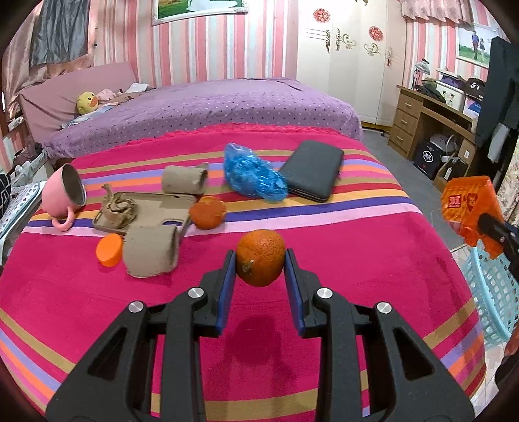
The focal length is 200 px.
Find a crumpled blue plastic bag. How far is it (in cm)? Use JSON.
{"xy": [253, 175], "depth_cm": 23.6}
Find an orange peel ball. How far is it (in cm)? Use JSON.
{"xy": [260, 261], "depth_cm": 10.7}
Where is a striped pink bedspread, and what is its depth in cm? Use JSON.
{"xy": [324, 260], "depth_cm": 18.3}
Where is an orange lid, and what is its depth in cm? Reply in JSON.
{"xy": [109, 250], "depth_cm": 16.9}
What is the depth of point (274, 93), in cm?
102.5
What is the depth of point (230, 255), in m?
0.110
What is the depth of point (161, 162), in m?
0.315
